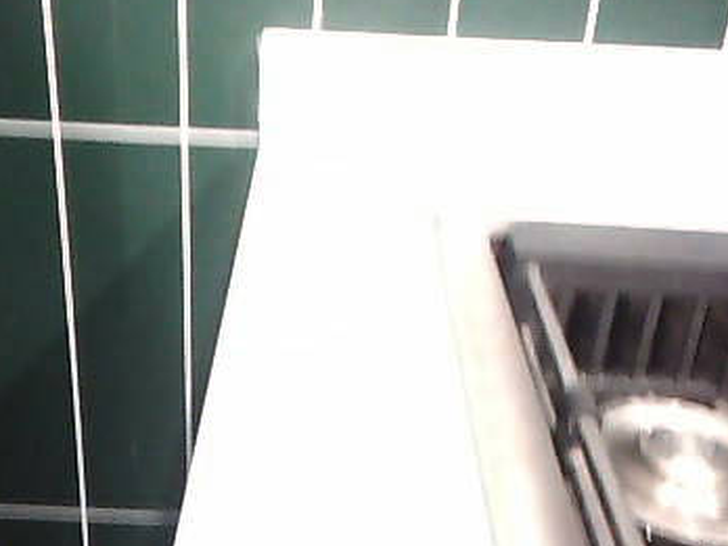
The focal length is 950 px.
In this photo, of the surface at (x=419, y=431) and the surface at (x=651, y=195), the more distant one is the surface at (x=651, y=195).
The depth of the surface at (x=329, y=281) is 39.1cm.
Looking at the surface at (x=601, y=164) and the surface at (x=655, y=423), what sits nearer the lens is the surface at (x=655, y=423).
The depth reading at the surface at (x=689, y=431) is 40.9cm.
